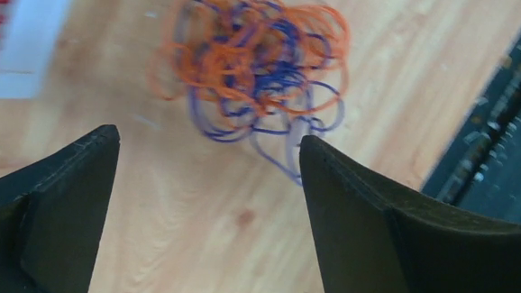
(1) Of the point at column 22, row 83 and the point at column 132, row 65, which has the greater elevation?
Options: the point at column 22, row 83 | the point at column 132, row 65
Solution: the point at column 22, row 83
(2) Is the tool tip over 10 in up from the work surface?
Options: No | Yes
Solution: No
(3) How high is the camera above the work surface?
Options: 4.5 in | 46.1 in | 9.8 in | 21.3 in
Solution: 9.8 in
